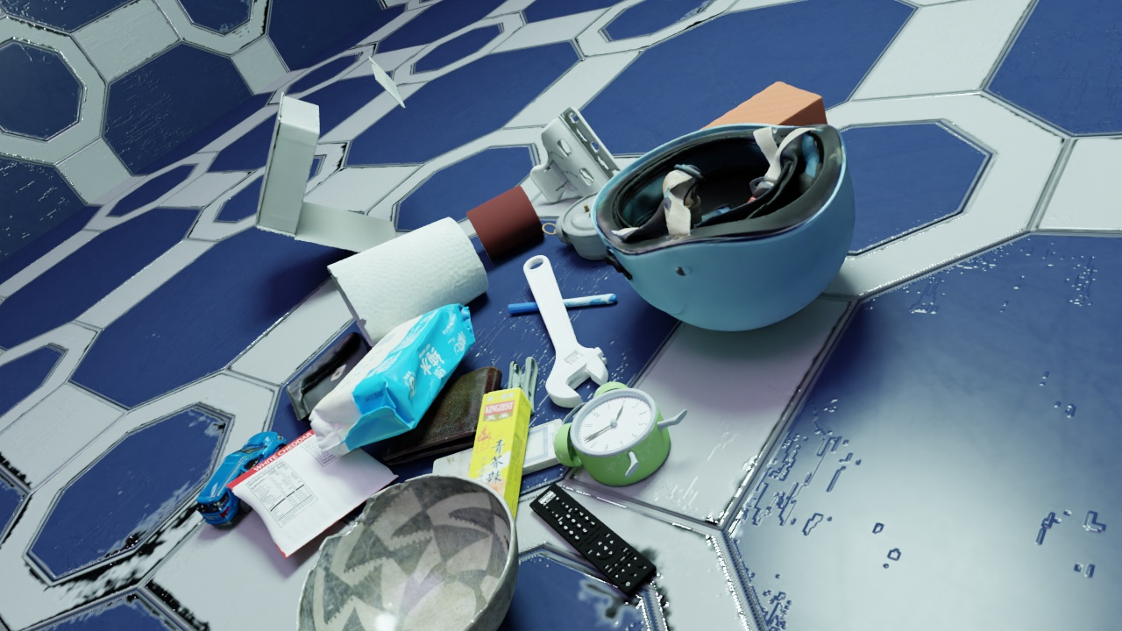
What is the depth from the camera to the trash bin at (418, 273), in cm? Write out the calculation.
Opposite edges: (348, 306), (476, 251)
Actual size across the view ≈ 17.4 cm
Size in pixels = √((476 - 348)² + (306 - 251)²) = 139 px
Focal length ≈ 800 px
Depth = focal length × actual size / size in pixels = 800 × 17.4 / 139 = 100.1 cm
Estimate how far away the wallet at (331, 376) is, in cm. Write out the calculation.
Opposite edges: (360, 334), (293, 408)
Actual size across the view ≈ 12.2 cm
Size in pixels = √((360 - 293)² + (408 - 334)²) = 100 px
Depth = focal length × actual size / size in pixels = 800 × 12.2 / 100 = 97.6 cm
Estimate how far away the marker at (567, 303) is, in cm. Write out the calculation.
Opposite edges: (507, 310), (617, 298)
Actual size across the view ≈ 12.8 cm
Size in pixels = √((617 - 507)² + (310 - 298)²) = 111 px
Depth = focal length × actual size / size in pixels = 800 × 12.8 / 111 = 92.3 cm
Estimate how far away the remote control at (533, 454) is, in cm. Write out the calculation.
Opposite edges: (432, 469), (561, 426)
Actual size across the view ≈ 12.8 cm
Size in pixels = √((561 - 432)² + (469 - 426)²) = 136 px
Depth = focal length × actual size / size in pixels = 800 × 12.8 / 136 = 75.3 cm
